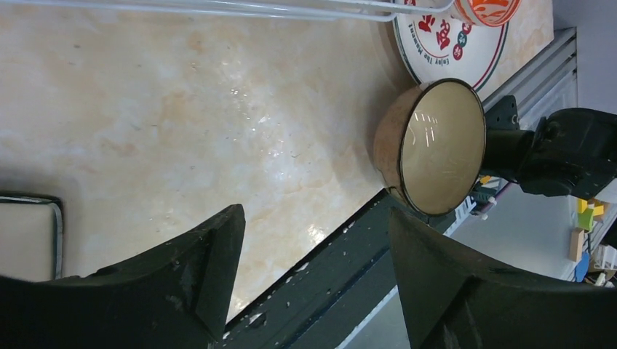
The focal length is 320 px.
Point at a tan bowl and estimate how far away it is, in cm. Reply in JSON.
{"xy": [431, 130], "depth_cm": 32.3}
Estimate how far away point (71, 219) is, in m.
0.201
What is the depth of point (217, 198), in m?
0.251
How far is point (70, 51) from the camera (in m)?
0.185
